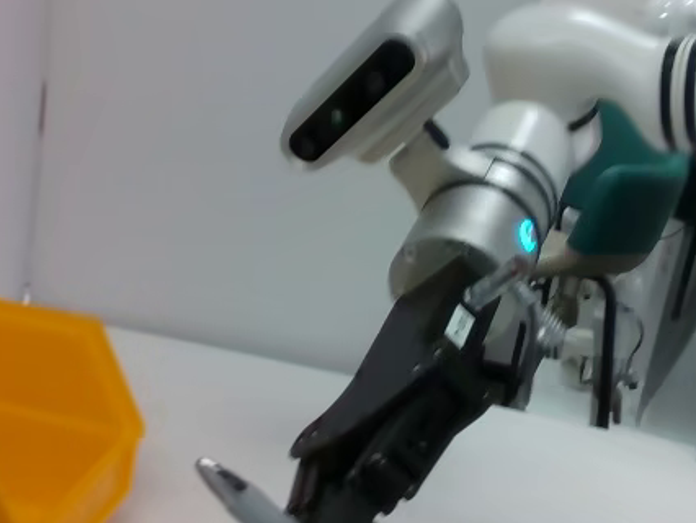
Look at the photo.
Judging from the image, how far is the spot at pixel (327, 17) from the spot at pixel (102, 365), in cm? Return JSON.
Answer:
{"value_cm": 37.5}
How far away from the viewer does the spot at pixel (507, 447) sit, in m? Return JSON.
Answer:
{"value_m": 0.775}
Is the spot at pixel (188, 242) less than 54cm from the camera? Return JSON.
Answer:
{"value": false}
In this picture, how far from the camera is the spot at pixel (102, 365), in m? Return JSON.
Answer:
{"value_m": 0.567}
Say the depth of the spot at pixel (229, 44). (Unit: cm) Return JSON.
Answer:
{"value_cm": 82.8}
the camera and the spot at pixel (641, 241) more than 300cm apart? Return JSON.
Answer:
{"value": false}
